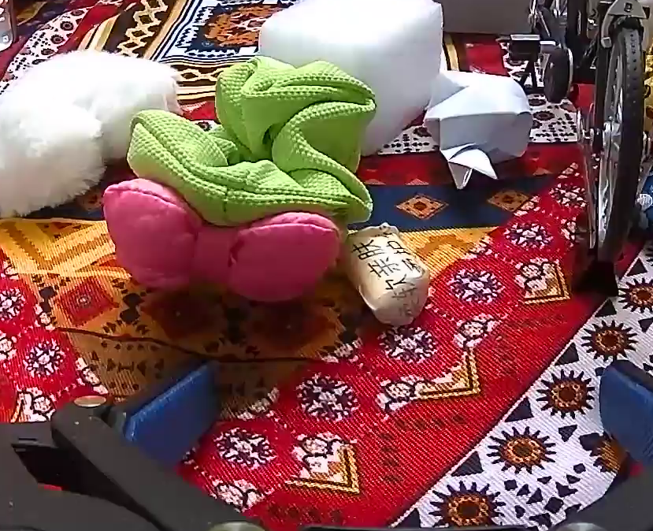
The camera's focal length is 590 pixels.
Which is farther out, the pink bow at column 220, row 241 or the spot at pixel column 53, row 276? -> The more distant is the spot at pixel column 53, row 276.
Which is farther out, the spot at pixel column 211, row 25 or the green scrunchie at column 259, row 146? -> The more distant is the spot at pixel column 211, row 25.
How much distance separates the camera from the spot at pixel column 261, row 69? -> The depth is 17.5 centimetres.
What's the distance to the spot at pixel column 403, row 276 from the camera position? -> About 16.9 centimetres from the camera.
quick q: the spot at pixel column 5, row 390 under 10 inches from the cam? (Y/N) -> Y
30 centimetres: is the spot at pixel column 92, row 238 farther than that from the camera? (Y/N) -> N
